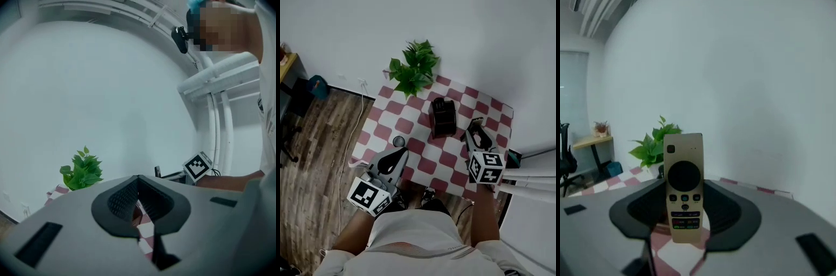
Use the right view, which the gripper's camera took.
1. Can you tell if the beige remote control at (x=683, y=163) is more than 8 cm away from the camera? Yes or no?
Yes.
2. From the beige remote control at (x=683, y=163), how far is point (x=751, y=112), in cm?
The distance is about 35.0 cm.
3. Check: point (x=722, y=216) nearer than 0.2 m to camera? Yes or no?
Yes.
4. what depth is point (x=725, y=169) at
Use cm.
Roughly 46.2 cm.
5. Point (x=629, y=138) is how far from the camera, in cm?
The depth is 82.5 cm.
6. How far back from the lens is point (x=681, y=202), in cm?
10.7 cm.
